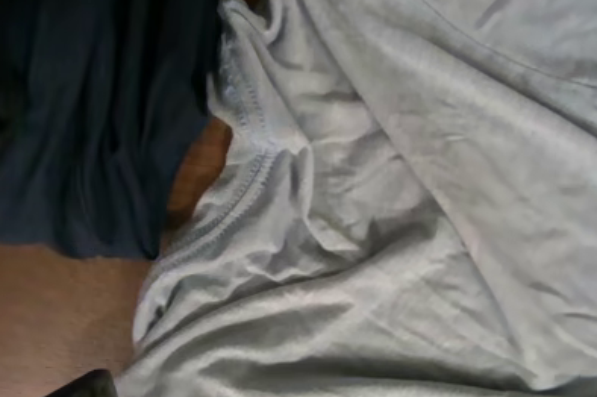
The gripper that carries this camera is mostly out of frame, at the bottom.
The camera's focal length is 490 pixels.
So is the dark garment at <14, 99> left of the fingers, or right of them? left
How much up-down offset separates the dark garment at <14, 99> from the TCP's approach line in the tool frame? (in centimeters) No need to be exact. Use signs: + is up. 3
Please estimate how far the dark garment at <14, 99> lies ahead of the gripper tips along its pointing axis. (in centimeters) No need to be exact. 11
